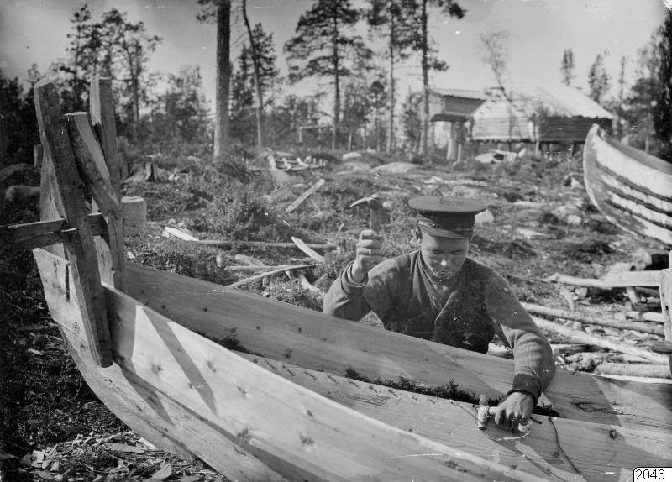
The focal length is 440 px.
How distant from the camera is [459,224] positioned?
8.17 ft

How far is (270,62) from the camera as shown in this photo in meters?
3.60

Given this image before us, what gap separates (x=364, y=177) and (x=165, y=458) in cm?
350

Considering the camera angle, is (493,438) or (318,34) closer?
(493,438)

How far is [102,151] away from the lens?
2.03 m

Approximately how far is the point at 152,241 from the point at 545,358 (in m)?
3.00

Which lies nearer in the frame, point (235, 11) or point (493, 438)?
point (493, 438)

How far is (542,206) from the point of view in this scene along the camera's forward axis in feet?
18.3

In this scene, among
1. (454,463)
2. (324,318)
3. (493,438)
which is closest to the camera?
(454,463)

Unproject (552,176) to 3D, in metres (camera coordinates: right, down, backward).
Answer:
(3.71, -1.10, -7.58)

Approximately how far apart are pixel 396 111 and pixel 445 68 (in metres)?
3.10

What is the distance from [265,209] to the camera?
4.32 meters

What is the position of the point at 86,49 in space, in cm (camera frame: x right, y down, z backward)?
(-188, -144, -333)

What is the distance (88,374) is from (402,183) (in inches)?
123

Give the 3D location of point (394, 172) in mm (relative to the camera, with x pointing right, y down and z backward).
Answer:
(666, -781, -5051)

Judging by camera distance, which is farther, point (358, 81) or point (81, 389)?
point (358, 81)

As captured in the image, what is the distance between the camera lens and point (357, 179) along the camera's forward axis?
4863 mm

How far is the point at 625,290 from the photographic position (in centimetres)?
460

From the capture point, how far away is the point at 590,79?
379 centimetres

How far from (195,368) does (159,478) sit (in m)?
0.74

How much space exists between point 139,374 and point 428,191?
3.36 m

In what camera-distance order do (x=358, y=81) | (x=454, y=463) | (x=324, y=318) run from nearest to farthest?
1. (x=454, y=463)
2. (x=324, y=318)
3. (x=358, y=81)

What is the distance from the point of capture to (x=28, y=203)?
4.11 metres
